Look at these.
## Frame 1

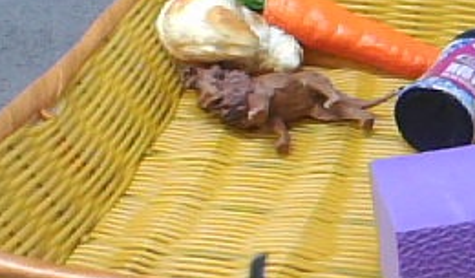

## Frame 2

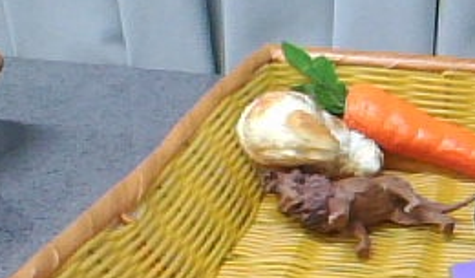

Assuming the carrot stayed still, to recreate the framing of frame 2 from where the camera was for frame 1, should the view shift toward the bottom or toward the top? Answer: Toward the top
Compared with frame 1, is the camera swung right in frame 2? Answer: No
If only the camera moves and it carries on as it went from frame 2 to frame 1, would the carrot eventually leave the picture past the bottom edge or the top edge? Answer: The top edge
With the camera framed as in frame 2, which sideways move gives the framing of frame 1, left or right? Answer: Right
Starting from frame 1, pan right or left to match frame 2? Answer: Left
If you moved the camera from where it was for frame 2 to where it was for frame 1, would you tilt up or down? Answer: Down
